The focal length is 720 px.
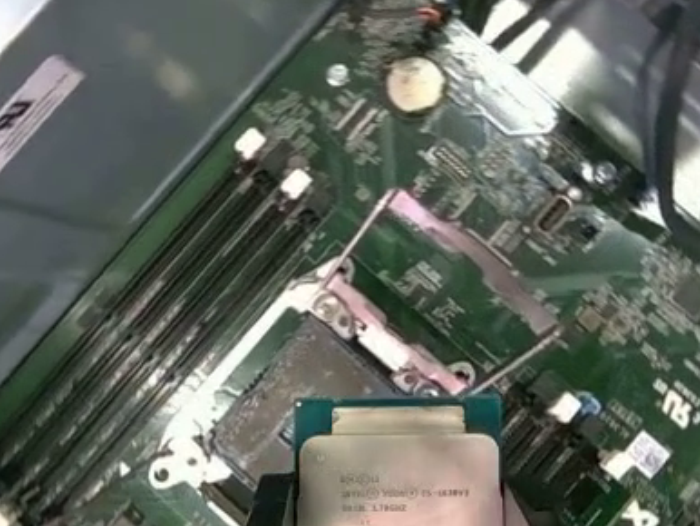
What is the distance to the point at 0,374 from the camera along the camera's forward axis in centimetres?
25.3

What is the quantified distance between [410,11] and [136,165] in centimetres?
11.3

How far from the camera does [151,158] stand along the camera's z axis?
22.3 centimetres

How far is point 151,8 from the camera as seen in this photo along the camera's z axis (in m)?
0.156

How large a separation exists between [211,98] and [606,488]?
6.91 inches

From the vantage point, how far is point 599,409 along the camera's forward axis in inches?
9.71

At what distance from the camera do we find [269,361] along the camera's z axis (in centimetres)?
24.9

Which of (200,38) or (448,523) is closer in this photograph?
(448,523)

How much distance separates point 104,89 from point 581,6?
0.188m

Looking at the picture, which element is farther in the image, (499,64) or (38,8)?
(499,64)

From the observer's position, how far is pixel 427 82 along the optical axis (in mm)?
249

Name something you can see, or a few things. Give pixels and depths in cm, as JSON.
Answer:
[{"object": "cpu cover", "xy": [490, 271], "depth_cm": 25.3}]

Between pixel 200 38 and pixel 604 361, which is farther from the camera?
pixel 604 361

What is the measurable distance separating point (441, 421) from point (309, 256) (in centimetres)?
10.6

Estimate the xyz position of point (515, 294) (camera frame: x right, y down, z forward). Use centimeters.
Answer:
(5.8, 1.1, 25.2)

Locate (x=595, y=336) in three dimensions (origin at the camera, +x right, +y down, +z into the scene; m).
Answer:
(0.086, 0.026, 0.252)

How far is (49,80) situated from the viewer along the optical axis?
0.144 m

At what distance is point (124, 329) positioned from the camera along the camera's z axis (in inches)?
9.99
